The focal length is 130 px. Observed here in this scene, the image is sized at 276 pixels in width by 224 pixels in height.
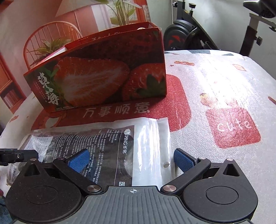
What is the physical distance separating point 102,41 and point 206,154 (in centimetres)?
22.0

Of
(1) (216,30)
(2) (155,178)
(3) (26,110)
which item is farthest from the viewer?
(1) (216,30)

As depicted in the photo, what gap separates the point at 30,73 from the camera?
0.21m

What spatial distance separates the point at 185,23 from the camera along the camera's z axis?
0.72 m

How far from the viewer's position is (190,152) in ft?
0.50

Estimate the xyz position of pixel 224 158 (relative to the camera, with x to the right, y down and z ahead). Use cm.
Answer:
(12.0, 4.9, 12.9)

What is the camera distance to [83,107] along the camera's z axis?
0.28 m

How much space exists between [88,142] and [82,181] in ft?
0.46

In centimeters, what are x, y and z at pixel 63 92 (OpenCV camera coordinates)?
(-14.9, -6.1, 24.7)

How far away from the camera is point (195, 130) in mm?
172

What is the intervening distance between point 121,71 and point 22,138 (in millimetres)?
315

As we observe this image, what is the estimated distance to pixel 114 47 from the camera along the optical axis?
0.580ft

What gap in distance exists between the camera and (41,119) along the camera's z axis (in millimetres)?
292

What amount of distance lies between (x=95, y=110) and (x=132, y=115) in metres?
0.08

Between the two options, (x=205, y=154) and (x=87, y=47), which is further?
(x=87, y=47)

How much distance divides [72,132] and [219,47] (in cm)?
125.6

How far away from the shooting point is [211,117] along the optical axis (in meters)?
0.18

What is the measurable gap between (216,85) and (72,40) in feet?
2.67

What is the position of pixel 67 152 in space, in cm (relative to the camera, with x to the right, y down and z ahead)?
(-10.5, 5.3, 18.7)

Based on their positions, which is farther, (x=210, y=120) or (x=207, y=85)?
(x=207, y=85)

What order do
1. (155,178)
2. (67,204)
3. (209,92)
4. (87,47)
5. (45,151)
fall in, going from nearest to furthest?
(67,204), (155,178), (87,47), (45,151), (209,92)

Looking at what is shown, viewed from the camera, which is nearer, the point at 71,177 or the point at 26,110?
the point at 71,177

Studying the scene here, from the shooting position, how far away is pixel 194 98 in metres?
0.22
